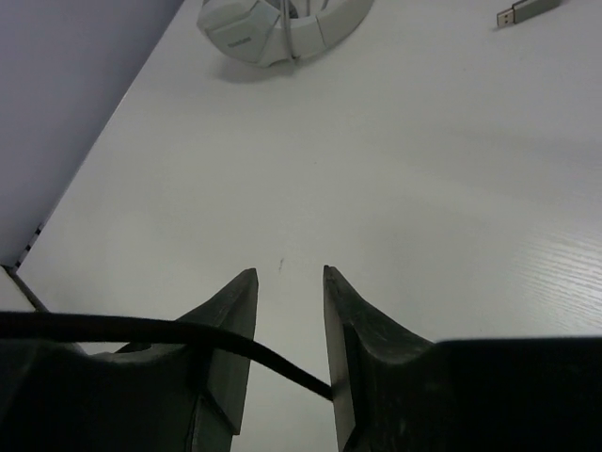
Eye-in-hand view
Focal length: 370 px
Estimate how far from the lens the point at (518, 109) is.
In this image, the depth of the point at (518, 109) is roughly 11.2 inches.
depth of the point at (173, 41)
The depth of the point at (173, 41) is 23.1 inches.
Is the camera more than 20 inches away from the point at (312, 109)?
No
